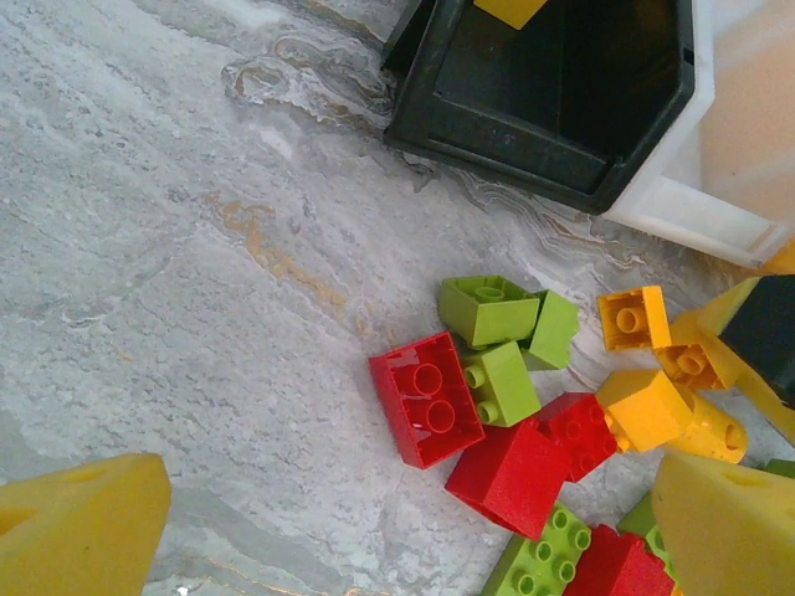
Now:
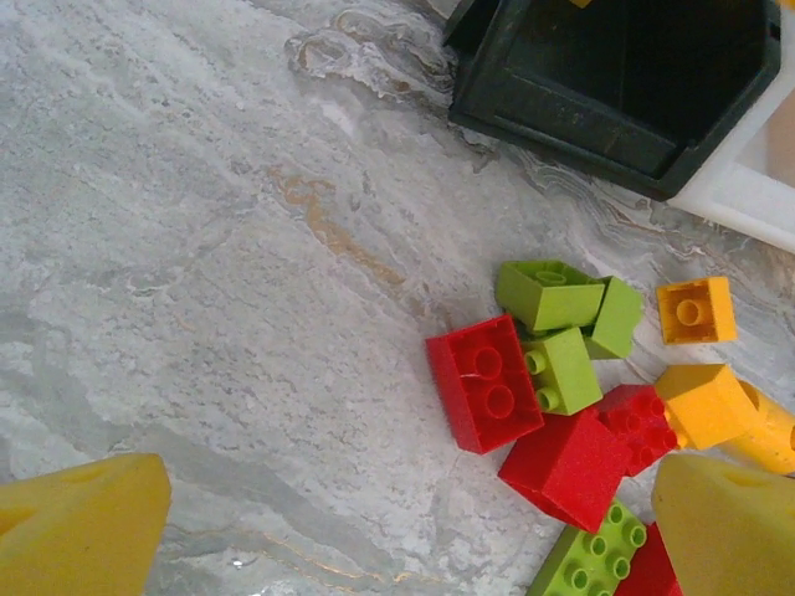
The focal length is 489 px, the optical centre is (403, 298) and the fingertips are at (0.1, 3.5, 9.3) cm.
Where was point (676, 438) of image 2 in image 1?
[616, 443]
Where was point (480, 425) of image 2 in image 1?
[421, 440]
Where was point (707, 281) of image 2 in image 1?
[642, 290]
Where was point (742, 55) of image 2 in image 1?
[661, 76]
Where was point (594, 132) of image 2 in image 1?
[526, 152]
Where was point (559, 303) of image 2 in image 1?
[496, 319]
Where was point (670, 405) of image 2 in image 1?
[611, 411]
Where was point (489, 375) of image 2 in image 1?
[430, 390]
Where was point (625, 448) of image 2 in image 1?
[565, 455]
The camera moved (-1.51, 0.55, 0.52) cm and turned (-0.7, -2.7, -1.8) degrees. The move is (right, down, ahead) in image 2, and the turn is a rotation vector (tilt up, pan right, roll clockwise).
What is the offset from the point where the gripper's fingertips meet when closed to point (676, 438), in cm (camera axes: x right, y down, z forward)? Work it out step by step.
In image 1: (616, 443)
Lens distortion: small
Corrected for the turn = (616, 443) rotated by (0.7, 2.7, 1.8) degrees = (638, 447)
Parallax in x = 638 - 676 = -38 px
Pixels from centre = 638 - 403 = 235 px
Depth = (focal length × move right - pixels from centre × move ahead) / parallax = (489 × (-1.51) - 235 × 0.52) / (-38) = (-738.39 - 122.2) / (-38) = -860.59 / (-38) = 22.6 cm
Right of the camera ≈ 12.8 cm
Down from the camera ≈ 6.6 cm
Offset = (right, down, depth) - fingertips = (12.8, 6.6, 22.6) - (0.1, 3.5, 9.3) = (12.7, 3.1, 13.3) cm
Between the fingers? no
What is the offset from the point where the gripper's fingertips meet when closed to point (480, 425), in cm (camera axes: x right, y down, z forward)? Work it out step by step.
In image 1: (421, 440)
Lens distortion: small
Corrected for the turn = (421, 440) rotated by (0.7, 2.7, 1.8) degrees = (440, 435)
Parallax in x = 440 - 480 = -40 px
Pixels from centre = 440 - 403 = 37 px
Depth = (focal length × move right - pixels from centre × move ahead) / parallax = (489 × (-1.51) - 37 × 0.52) / (-40) = (-738.39 - 19.24) / (-40) = -757.63 / (-40) = 18.9 cm
Right of the camera = (x - centre x) × depth / focal length = (480 - 403) × 18.9 / 489 = 3.0 cm
Down from the camera = (y - centre y) × depth / focal length = (425 - 298) × 18.9 / 489 = 4.9 cm
Offset = (right, down, depth) - fingertips = (3.0, 4.9, 18.9) - (0.1, 3.5, 9.3) = (2.9, 1.4, 9.6) cm
Between the fingers? no
